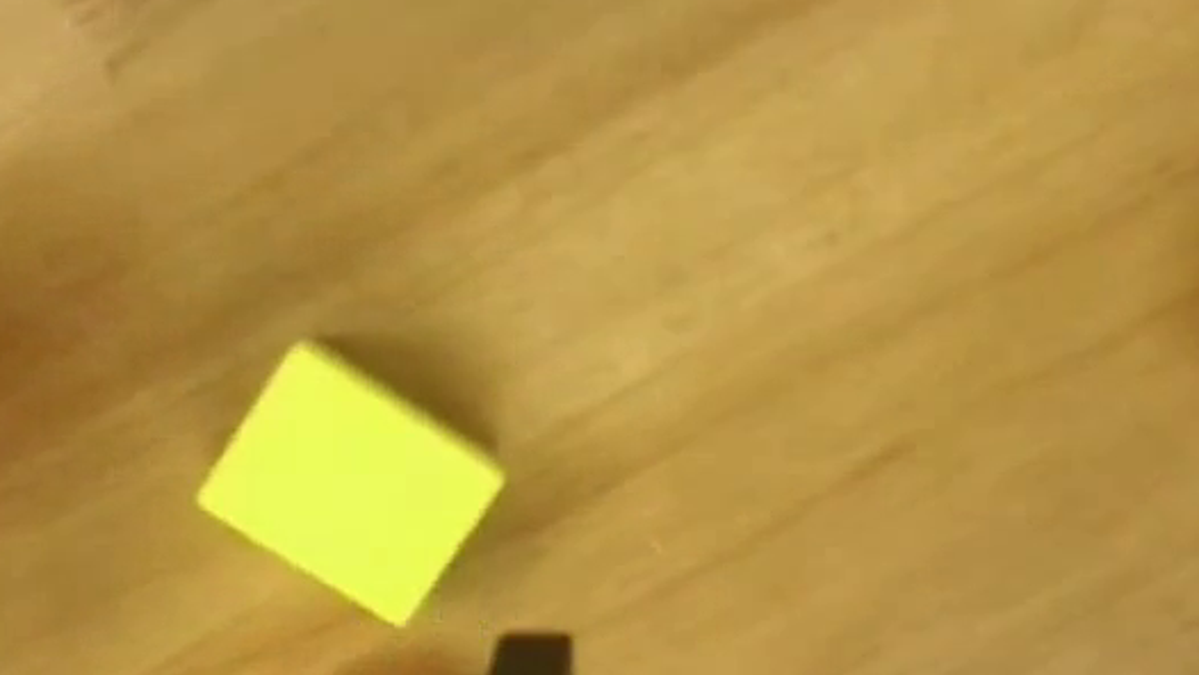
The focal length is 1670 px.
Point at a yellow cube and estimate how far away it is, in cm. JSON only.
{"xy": [347, 484], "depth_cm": 23.1}
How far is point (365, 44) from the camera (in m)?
0.24
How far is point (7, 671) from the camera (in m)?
0.27
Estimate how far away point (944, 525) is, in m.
0.27
